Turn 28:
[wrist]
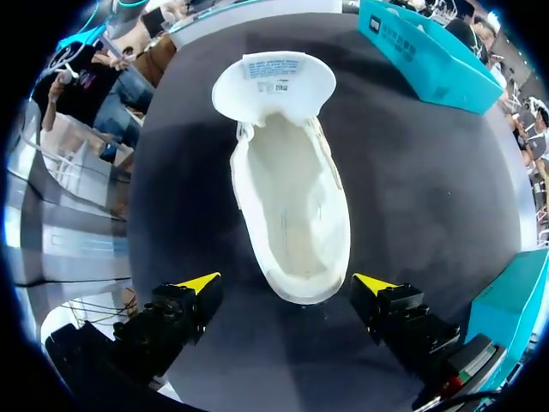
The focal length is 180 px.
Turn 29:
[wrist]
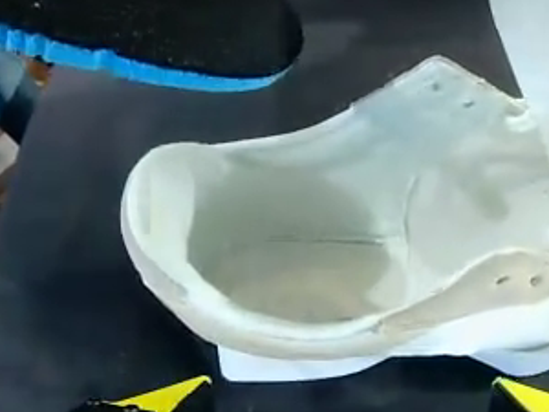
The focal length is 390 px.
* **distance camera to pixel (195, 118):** 29.8 centimeters
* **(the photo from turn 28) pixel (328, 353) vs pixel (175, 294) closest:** pixel (175, 294)
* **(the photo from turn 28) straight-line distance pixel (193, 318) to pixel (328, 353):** 22.0 centimeters
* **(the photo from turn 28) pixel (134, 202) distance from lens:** 26.9 centimeters
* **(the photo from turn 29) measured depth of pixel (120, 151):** 30.4 centimeters
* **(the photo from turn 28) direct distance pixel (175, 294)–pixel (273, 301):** 16.8 centimeters
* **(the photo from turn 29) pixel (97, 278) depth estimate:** 24.9 centimeters
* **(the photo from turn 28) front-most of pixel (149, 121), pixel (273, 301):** pixel (273, 301)
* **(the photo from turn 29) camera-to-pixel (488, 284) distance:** 8.7 centimeters
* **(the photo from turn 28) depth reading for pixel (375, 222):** 21.8 centimeters
